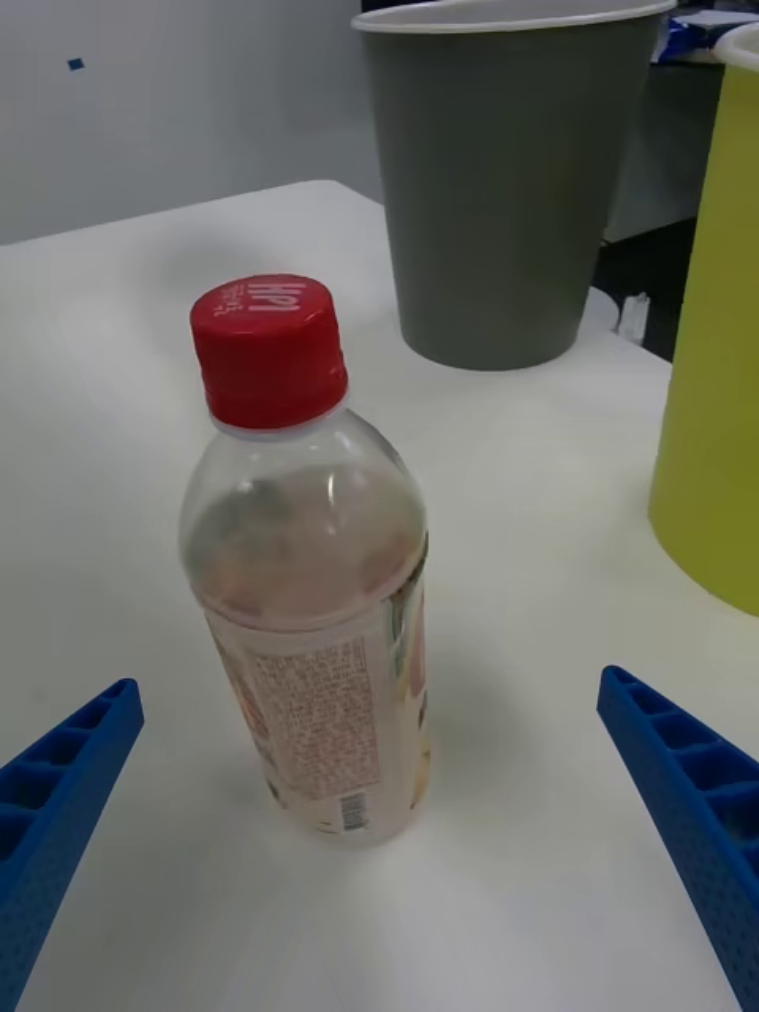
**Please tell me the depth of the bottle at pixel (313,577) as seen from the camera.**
14.5cm

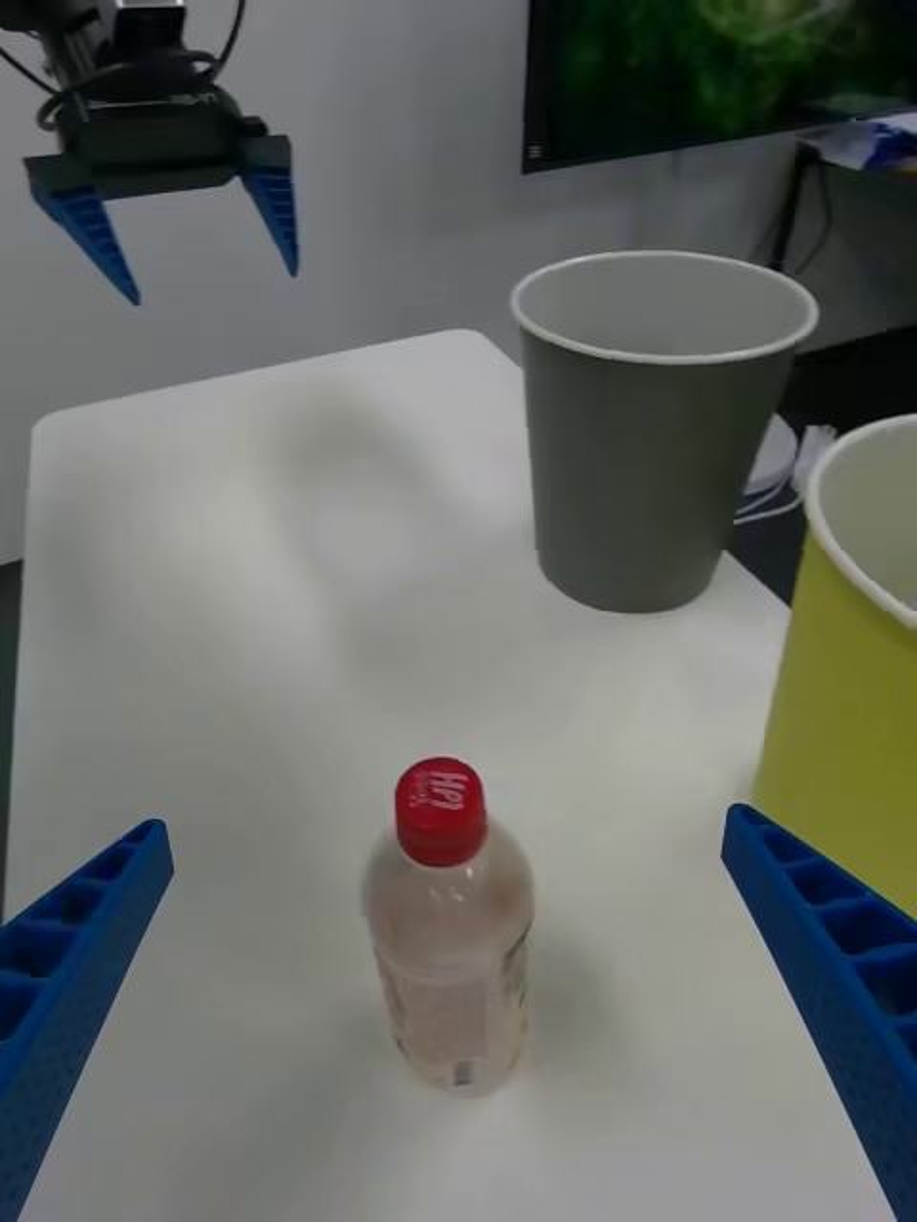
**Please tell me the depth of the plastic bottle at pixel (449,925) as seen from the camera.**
26.2cm

